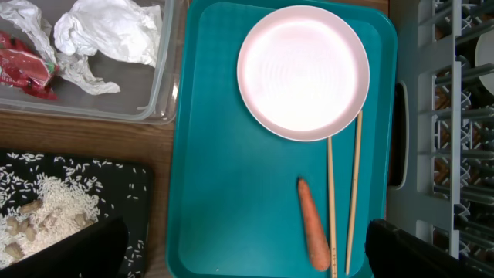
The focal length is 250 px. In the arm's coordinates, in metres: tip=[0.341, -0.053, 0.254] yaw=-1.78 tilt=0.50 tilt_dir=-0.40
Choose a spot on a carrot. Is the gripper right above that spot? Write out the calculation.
Carrot: pixel (318, 247)
Going straight down, the gripper lands at: (227, 168)
Error right in the picture ~ 0.123 m
Error up in the picture ~ -0.103 m
Picture right, in the arm's axes = (cos(yaw), sin(yaw)) = (cos(-1.78), sin(-1.78)) = (-0.208, -0.978)
Picture up, in the arm's axes = (-sin(yaw), cos(yaw)) = (0.978, -0.208)
Move = error right * picture right + error up * picture up = 0.123 * (-0.208, -0.978) + (-0.103) * (0.978, -0.208) = (-0.126, -0.099) m
Goal = tip + move = (0.341, -0.053) + (-0.126, -0.099) = (0.215, -0.152) m
Distance to move = sqrt((-0.126)**2 + (-0.099)**2) = 0.160 m
Lined up (within 0.02 m)? 0.160 >= 0.02, so no
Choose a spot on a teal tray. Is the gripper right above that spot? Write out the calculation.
Teal tray: pixel (235, 239)
Going straight down, the gripper lands at: (227, 168)
Error right in the picture ~ 0.014 m
Error up in the picture ~ -0.097 m
Picture right, in the arm's axes = (cos(yaw), sin(yaw)) = (cos(-1.78), sin(-1.78)) = (-0.208, -0.978)
Picture up, in the arm's axes = (-sin(yaw), cos(yaw)) = (0.978, -0.208)
Move = error right * picture right + error up * picture up = 0.014 * (-0.208, -0.978) + (-0.097) * (0.978, -0.208) = (-0.098, 0.006) m
Goal = tip + move = (0.341, -0.053) + (-0.098, 0.006) = (0.243, -0.047) m
Distance to move = sqrt((-0.098)**2 + 0.006**2) = 0.098 m
Lined up (within 0.02 m)? 0.098 >= 0.02, so no
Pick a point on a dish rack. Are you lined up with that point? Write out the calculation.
Dish rack: pixel (441, 199)
Going straight down, the gripper lands at: (227, 168)
Error right in the picture ~ 0.247 m
Error up in the picture ~ -0.026 m
Picture right, in the arm's axes = (cos(yaw), sin(yaw)) = (cos(-1.78), sin(-1.78)) = (-0.208, -0.978)
Picture up, in the arm's axes = (-sin(yaw), cos(yaw)) = (0.978, -0.208)
Move = error right * picture right + error up * picture up = 0.247 * (-0.208, -0.978) + (-0.026) * (0.978, -0.208) = (-0.077, -0.236) m
Goal = tip + move = (0.341, -0.053) + (-0.077, -0.236) = (0.264, -0.289) m
Distance to move = sqrt((-0.077)**2 + (-0.236)**2) = 0.248 m
Lined up (within 0.02 m)? 0.248 >= 0.02, so no
